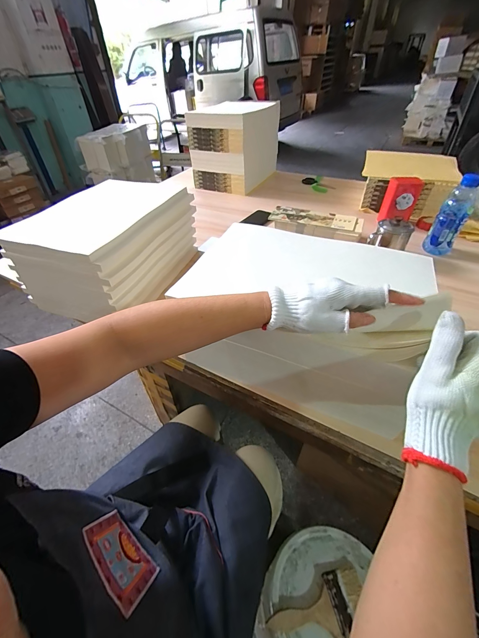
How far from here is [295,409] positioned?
1.576 feet

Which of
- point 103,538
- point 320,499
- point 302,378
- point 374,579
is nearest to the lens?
point 374,579

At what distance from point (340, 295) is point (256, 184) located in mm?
1113

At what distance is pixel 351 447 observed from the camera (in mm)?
464

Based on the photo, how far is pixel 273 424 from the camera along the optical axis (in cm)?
124.4

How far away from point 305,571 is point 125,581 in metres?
0.499

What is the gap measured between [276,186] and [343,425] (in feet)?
3.577

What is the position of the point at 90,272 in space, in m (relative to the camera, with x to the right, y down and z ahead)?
(-0.280, -0.089, 0.495)

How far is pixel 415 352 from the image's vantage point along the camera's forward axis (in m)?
0.311

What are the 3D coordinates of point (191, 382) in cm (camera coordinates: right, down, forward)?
(-13.5, 17.1, 75.3)

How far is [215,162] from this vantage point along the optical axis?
3.593 ft

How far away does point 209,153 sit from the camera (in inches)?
42.63

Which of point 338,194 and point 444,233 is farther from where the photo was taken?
point 338,194

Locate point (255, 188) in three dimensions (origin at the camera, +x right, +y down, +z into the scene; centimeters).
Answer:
(6.8, -59.1, 119.8)

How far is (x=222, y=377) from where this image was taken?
52.5 centimetres

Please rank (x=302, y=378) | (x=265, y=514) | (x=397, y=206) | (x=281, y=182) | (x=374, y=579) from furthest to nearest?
(x=281, y=182) > (x=397, y=206) > (x=265, y=514) > (x=302, y=378) > (x=374, y=579)

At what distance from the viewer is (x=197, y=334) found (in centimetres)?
34.8

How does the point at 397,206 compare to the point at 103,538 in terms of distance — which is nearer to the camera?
the point at 103,538

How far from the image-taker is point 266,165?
1.251 meters

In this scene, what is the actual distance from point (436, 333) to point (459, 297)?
0.501 m

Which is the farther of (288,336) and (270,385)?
(270,385)

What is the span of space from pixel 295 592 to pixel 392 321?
60.3cm

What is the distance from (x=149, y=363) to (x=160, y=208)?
0.426m
